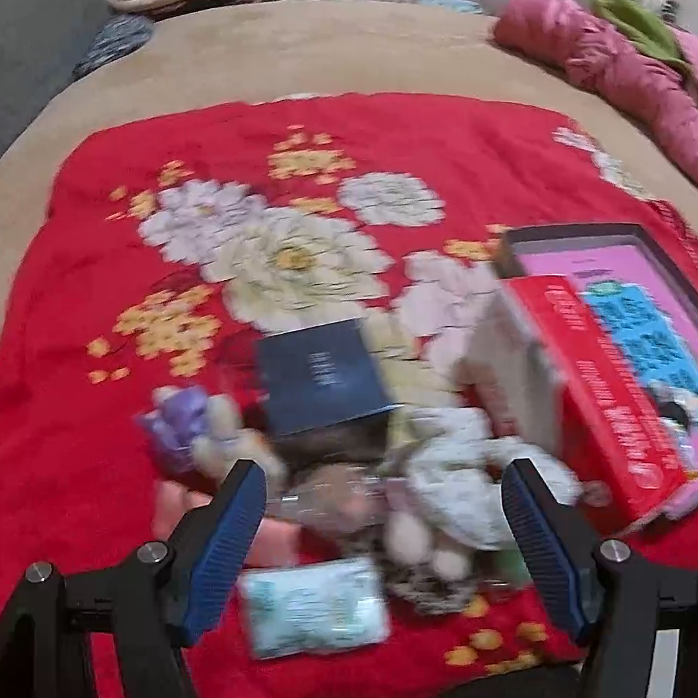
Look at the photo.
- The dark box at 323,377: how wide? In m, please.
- Close to 0.070 meters.
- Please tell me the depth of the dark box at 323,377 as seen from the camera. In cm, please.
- That's 25.4 centimeters.
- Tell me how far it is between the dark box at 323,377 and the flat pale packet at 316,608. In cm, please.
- Around 13.5 centimeters.
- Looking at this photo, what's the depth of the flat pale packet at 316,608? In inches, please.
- Its depth is about 7.6 inches.
